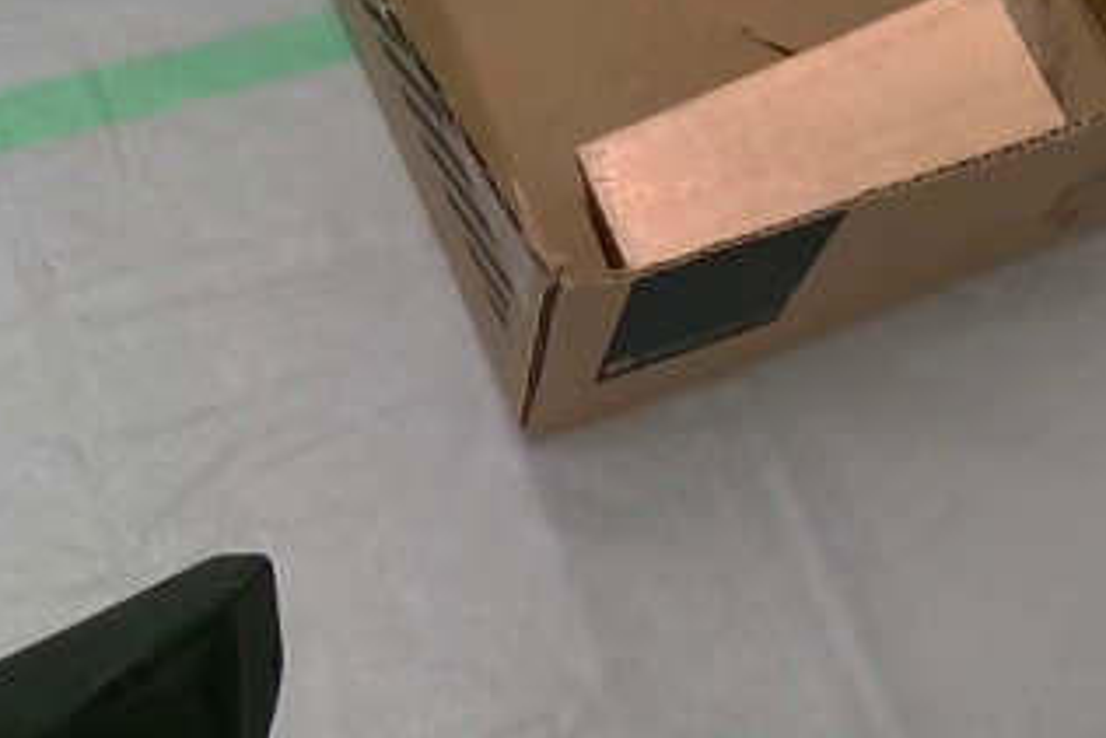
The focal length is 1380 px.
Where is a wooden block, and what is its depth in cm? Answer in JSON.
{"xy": [929, 89], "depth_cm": 36.6}
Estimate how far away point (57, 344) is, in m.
0.369
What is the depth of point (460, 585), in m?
0.364
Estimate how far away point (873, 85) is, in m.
0.367
